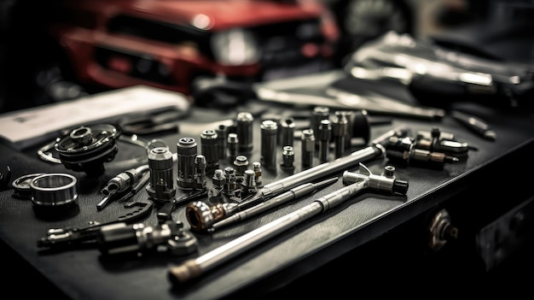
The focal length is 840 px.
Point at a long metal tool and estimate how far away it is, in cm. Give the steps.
Position in the image: (286, 223)
Opposite edges: (168, 278), (391, 175)
Apparent size = sqrt((391 - 168)**2 + (278 - 175)**2) = 246 px
Actual size ~ 31.0 cm
Depth = focal length * actual size / apparent size = 840 * 31.0 / 246 = 105.9 cm
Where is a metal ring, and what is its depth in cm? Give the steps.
Position in the image: (54, 190)
Opposite edges: (31, 191), (76, 189)
Apparent size = sqrt((76 - 31)**2 + (191 - 189)**2) = 45 px
Actual size ~ 5.9 cm
Depth = focal length * actual size / apparent size = 840 * 5.9 / 45 = 110.1 cm
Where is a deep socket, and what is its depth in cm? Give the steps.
Position in the image: (269, 143)
Opposite edges: (269, 120), (269, 167)
Apparent size = 167 - 120 = 47 px
Actual size ~ 7.2 cm
Depth = focal length * actual size / apparent size = 840 * 7.2 / 47 = 128.7 cm
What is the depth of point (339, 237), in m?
1.062
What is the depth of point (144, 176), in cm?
122.2
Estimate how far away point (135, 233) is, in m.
1.020
